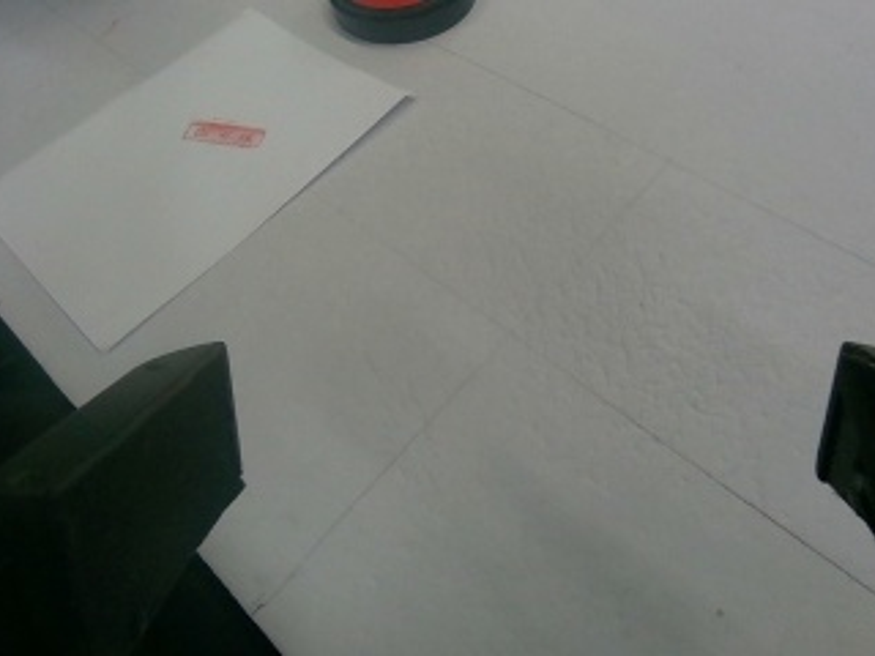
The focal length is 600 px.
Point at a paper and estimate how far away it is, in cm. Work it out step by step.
Location: (121, 211)
Edge pixels: (38, 277), (317, 52)
Span in the image = sqrt((317 - 38)^2 + (277 - 52)^2) = 358 px
Actual span: about 14.7 cm
Depth = focal length * actual span / span in the image = 600 * 14.7 / 358 = 24.6 cm
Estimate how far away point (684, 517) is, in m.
0.159
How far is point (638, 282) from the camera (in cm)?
19.5
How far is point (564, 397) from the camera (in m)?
0.178
